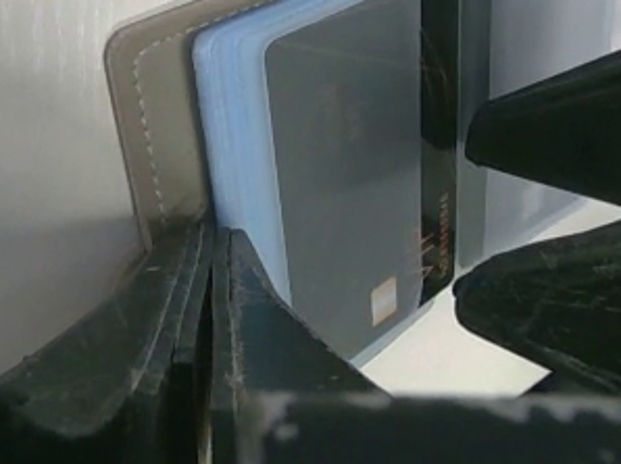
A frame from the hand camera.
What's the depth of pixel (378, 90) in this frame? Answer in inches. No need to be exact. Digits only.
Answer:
7
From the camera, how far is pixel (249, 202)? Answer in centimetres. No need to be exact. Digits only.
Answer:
15
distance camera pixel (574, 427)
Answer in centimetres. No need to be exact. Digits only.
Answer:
3
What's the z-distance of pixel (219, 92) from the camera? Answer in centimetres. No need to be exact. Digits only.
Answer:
14
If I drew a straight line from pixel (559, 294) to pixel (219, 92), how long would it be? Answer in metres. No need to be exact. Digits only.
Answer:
0.07
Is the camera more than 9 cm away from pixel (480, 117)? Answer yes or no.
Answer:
Yes
